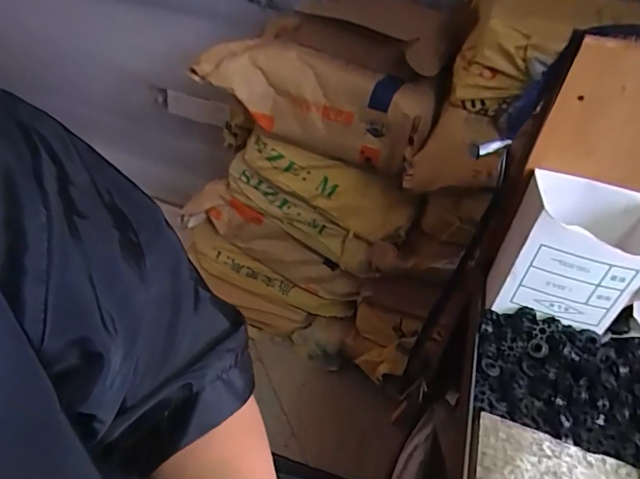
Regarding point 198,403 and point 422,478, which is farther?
point 422,478

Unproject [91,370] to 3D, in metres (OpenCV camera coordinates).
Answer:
(-0.110, 0.064, 0.220)

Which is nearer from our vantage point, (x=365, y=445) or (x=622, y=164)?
(x=622, y=164)

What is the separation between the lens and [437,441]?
0.77m

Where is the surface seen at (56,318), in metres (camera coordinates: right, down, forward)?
(-0.113, 0.034, 0.195)

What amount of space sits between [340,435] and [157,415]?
1134 millimetres

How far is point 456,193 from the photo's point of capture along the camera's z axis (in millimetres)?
1006

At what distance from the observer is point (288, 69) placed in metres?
0.99

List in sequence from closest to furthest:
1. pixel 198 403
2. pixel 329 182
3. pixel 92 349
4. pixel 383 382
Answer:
pixel 92 349 → pixel 198 403 → pixel 329 182 → pixel 383 382

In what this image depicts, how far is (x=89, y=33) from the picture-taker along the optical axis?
1.75 meters

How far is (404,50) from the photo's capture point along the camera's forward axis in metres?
0.96

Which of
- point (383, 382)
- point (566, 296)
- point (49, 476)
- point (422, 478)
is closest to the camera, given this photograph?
point (49, 476)

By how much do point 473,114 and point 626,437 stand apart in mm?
713

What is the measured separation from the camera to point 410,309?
1234mm

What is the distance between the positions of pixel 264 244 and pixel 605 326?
97.6cm

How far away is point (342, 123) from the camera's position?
99.8cm

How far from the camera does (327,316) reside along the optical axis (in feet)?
4.59

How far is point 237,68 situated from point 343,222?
1.433 ft

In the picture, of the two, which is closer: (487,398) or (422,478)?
(487,398)

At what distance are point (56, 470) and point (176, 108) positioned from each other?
74.02 inches

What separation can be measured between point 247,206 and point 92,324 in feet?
3.56

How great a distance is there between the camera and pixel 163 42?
1656mm

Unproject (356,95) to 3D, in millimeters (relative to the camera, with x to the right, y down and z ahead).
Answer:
(76, -301, 948)
